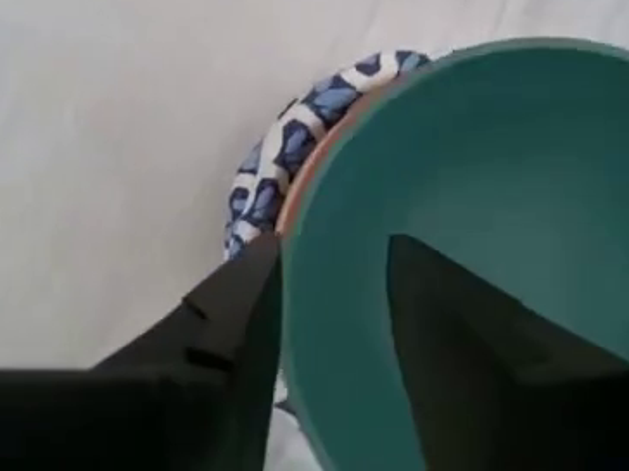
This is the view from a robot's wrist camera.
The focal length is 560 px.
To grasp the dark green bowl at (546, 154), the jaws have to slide right.
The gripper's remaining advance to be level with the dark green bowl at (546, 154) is 11 cm.
